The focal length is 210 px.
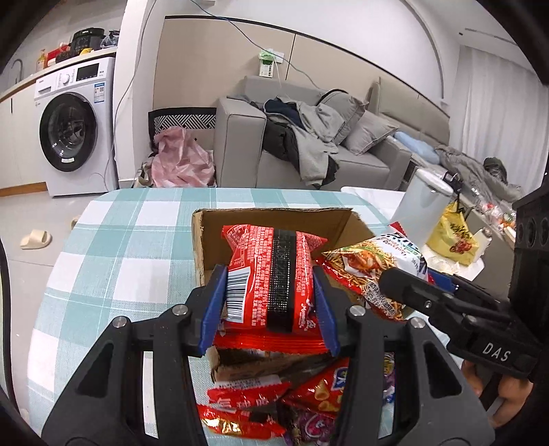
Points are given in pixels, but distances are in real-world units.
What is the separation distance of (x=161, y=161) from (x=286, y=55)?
1322 millimetres

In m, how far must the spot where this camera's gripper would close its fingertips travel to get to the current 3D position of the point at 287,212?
0.120

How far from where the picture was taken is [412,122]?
1988mm

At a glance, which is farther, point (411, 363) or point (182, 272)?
point (182, 272)

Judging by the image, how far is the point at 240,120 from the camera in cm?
88.5

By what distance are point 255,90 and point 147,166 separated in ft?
3.179

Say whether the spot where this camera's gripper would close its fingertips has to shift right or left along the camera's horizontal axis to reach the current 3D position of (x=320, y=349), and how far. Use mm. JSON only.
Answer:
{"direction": "right", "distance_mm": 26}

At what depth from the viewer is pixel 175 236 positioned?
32.4 centimetres

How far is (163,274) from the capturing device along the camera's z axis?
10.20 inches

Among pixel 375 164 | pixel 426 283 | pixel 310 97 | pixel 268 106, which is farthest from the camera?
pixel 310 97

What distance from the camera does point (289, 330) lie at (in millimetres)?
92

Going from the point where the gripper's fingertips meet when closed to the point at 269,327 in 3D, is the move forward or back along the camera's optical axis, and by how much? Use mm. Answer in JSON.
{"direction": "back", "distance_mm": 39}

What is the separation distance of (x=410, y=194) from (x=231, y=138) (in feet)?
2.579

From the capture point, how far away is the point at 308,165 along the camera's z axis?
106.0 centimetres

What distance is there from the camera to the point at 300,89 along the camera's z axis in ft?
4.910

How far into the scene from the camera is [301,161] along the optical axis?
3.456ft

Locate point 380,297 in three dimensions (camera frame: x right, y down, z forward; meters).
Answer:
(0.072, 0.054, 0.117)

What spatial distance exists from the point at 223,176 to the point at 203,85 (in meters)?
0.930

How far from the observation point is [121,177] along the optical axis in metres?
1.087

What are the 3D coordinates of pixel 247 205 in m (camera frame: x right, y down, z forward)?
(-0.048, -0.021, 0.428)

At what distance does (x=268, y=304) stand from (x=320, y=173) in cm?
105.2

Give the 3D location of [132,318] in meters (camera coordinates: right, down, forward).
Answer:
(-0.169, 0.125, 0.193)

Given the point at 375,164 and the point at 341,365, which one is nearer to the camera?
the point at 341,365

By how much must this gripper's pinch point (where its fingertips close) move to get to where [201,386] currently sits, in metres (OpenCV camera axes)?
(-0.071, 0.140, 0.023)

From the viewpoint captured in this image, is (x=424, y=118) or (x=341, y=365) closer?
(x=341, y=365)

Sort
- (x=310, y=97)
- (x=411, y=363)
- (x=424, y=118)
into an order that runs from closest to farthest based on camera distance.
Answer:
1. (x=411, y=363)
2. (x=310, y=97)
3. (x=424, y=118)

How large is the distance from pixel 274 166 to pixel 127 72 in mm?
1012
